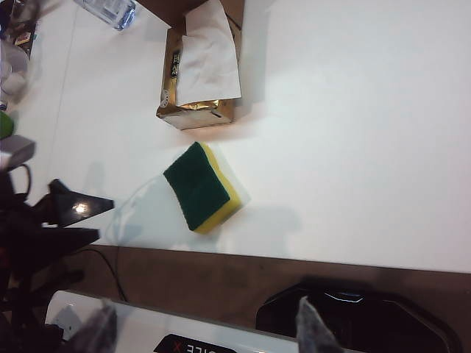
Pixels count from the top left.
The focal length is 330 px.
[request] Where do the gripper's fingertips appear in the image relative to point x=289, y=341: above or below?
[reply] Above
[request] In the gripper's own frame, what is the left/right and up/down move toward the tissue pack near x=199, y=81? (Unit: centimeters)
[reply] Left 5.0 centimeters and down 4.1 centimeters
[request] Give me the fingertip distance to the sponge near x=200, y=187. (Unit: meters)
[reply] 0.338 meters
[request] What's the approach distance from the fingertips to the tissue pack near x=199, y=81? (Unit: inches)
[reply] 14.4 inches
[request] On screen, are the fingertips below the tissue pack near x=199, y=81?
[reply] Yes
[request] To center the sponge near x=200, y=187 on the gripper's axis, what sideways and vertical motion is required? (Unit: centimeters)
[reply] Left 4.8 centimeters and down 15.7 centimeters
